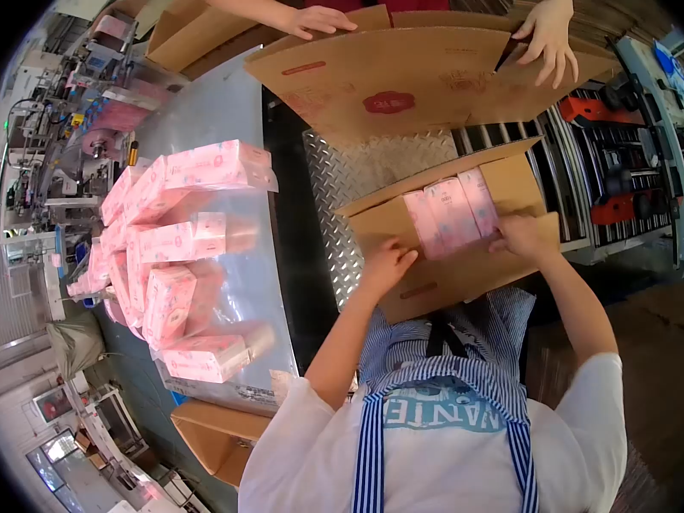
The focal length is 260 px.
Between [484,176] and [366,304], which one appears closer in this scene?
[366,304]

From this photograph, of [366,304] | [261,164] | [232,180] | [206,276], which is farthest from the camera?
[206,276]

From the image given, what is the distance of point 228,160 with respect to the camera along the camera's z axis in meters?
0.457

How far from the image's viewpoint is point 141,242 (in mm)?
571

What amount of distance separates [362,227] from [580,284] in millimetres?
442

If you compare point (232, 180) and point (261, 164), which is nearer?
point (232, 180)

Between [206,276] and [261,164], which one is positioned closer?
[261,164]

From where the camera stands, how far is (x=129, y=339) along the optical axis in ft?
5.842

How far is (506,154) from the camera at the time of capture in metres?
0.458

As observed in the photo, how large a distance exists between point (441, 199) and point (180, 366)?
0.798m

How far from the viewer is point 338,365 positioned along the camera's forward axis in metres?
0.362

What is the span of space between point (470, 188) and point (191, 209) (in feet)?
2.632

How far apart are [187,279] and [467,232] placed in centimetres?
71.2

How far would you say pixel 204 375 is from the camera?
22.07 inches

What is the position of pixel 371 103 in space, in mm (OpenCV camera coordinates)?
(62, -350, 527)

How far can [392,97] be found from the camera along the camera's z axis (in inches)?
19.89

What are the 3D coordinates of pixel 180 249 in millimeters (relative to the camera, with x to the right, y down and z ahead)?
(-371, -19, 523)

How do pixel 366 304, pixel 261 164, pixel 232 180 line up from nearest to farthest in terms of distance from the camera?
1. pixel 366 304
2. pixel 232 180
3. pixel 261 164

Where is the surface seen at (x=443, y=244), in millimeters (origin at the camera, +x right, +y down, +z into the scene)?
(216, -28, 537)

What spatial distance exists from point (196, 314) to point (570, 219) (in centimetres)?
136.0

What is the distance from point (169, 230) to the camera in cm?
52.9

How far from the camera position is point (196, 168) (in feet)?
1.597

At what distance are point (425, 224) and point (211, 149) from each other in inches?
18.95
